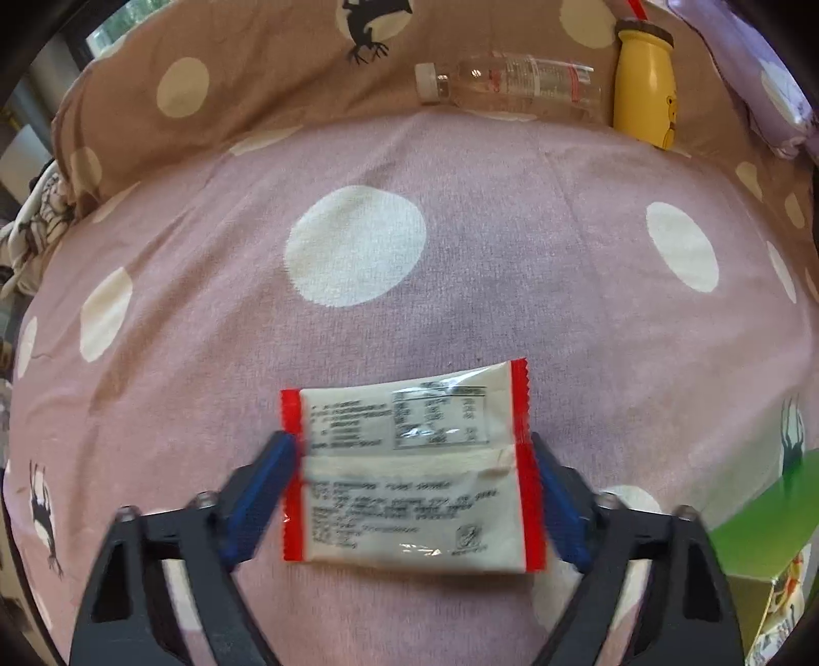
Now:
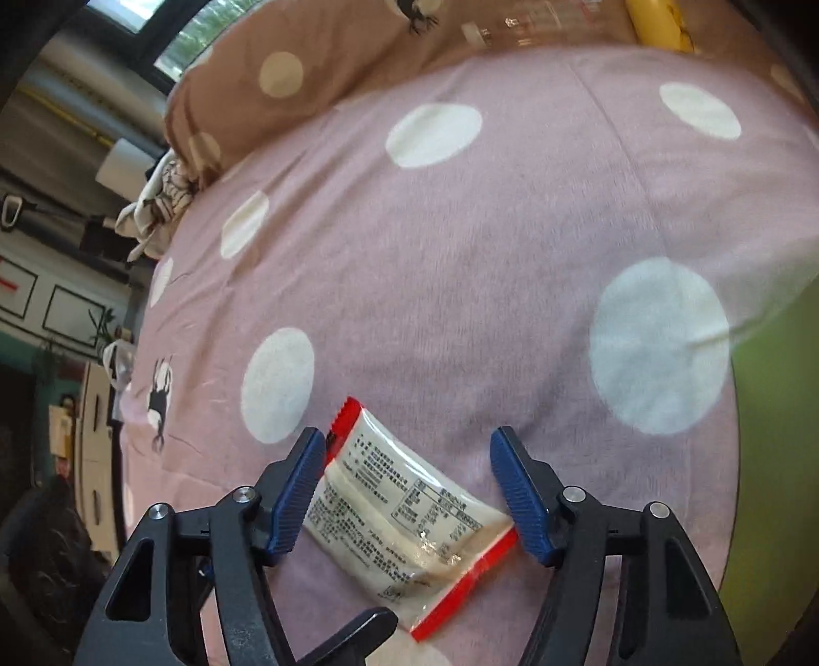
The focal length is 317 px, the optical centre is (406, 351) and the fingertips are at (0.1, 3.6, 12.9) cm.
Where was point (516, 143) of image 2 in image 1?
[473, 294]
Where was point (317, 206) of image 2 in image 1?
[186, 334]
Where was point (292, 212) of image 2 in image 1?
[155, 328]
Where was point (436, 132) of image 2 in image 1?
[359, 243]
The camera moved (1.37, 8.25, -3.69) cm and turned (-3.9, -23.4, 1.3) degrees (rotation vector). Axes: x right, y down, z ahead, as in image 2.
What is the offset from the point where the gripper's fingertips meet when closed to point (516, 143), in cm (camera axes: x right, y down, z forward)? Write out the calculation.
Match in image 1: (473, 294)
Lens distortion: too large to triangulate
Depth by eye ≈ 14.1 cm
Right of the camera ≈ 6.1 cm
Down from the camera ≈ -11.6 cm
Offset = (right, down, depth) - fingertips = (6.1, -11.6, 14.1) - (0.1, 3.6, 12.9) = (6.0, -15.2, 1.2) cm
Between the fingers? no
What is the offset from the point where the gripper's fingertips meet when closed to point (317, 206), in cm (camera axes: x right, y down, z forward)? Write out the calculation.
Match in image 1: (186, 334)
Lens distortion: too large to triangulate
Depth by eye ≈ 19.6 cm
Right of the camera ≈ -6.2 cm
Down from the camera ≈ -10.0 cm
Offset = (right, down, depth) - fingertips = (-6.2, -10.0, 19.6) - (0.1, 3.6, 12.9) = (-6.3, -13.6, 6.7) cm
Between the fingers? no
